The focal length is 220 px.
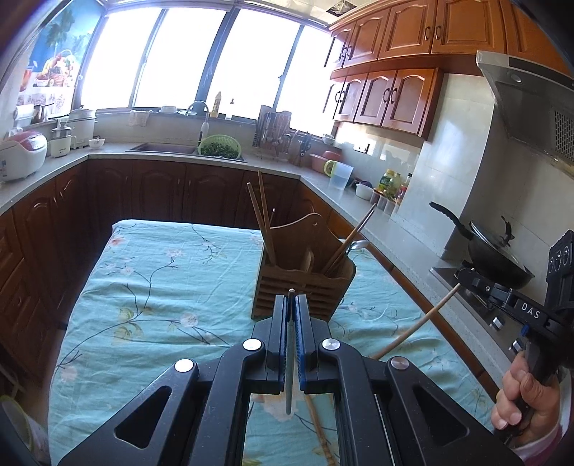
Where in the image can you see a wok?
(495, 251)

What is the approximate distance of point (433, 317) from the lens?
1.642ft

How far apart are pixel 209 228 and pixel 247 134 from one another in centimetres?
144.4

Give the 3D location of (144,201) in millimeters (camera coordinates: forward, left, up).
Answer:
(1178, 915, 273)

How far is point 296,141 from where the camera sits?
6.012 feet

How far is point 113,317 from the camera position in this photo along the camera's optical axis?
0.270 meters

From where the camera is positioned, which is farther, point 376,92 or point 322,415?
point 376,92

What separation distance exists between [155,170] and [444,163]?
61.03 inches

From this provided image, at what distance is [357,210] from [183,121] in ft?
5.094

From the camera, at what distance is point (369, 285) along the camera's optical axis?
1.884 feet

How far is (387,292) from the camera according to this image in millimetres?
567

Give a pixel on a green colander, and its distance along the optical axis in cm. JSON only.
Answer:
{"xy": [220, 146], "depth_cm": 145.7}

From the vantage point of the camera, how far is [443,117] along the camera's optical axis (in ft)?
2.530

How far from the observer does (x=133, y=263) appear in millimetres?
393

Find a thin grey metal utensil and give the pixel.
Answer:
(289, 358)

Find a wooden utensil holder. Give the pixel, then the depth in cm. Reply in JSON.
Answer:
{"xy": [305, 283], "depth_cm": 35.3}

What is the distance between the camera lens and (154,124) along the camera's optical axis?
1.418 meters

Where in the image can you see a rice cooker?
[22,154]

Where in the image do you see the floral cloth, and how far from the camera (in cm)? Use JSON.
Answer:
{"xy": [151, 287], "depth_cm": 35.9}

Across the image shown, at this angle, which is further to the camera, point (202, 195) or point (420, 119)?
point (202, 195)

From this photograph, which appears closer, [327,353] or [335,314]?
[327,353]

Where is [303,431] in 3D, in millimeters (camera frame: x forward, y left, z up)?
(222, -18, -249)

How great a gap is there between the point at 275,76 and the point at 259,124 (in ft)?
1.991
